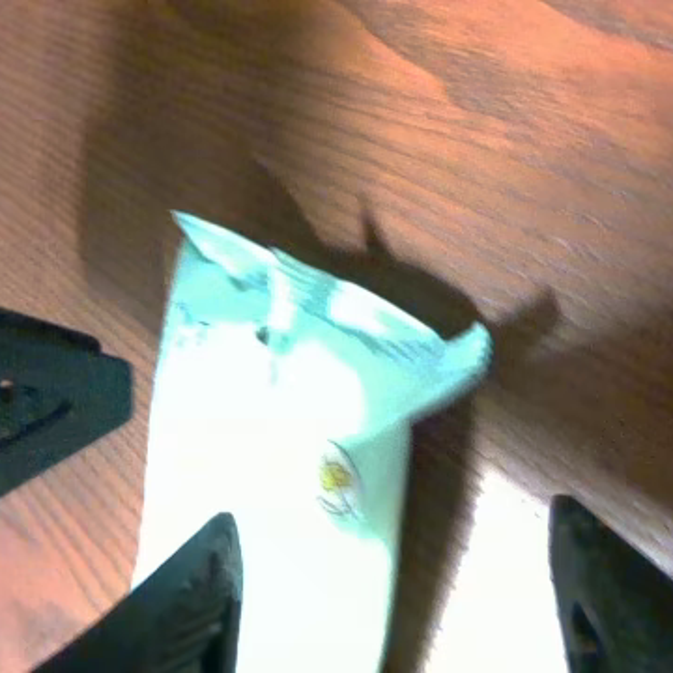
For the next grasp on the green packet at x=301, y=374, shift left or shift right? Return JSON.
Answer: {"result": "left"}
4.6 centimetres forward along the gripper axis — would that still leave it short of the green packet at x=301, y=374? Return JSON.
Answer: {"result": false}
